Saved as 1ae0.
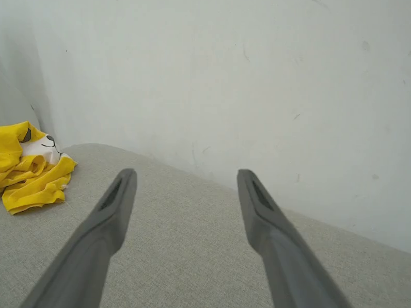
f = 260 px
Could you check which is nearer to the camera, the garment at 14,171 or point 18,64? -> the garment at 14,171
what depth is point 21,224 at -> 13.2 in
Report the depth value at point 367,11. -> 15.3 in
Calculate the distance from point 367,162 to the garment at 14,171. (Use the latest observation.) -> 24.4 in
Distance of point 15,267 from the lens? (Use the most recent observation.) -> 10.8 in
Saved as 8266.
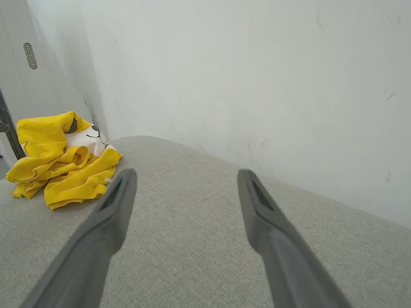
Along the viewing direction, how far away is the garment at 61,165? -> 15.4 in
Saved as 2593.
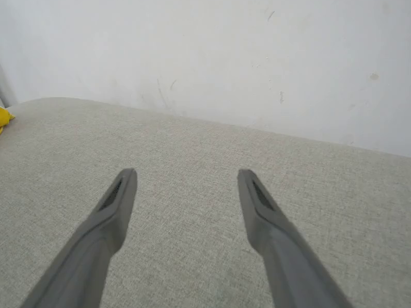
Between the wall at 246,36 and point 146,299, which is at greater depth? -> the wall at 246,36
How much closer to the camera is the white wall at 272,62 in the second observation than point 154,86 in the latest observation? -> 3.4 in
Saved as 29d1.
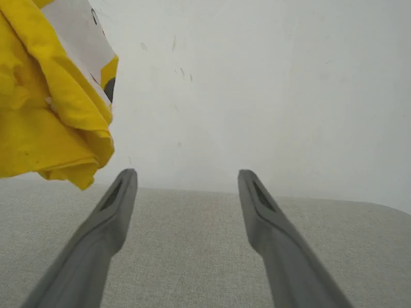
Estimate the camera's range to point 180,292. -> 10.4 in
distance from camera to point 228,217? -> 15.6 in
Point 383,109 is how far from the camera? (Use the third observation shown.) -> 15.4 in
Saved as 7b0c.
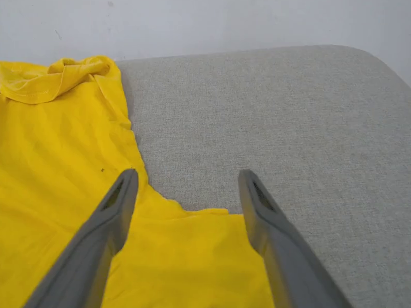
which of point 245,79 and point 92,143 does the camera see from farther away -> point 245,79
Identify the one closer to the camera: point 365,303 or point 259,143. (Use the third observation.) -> point 365,303
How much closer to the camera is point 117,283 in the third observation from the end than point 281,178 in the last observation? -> 3.4 in
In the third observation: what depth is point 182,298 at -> 5.8 in
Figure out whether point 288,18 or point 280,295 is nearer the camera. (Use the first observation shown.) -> point 280,295
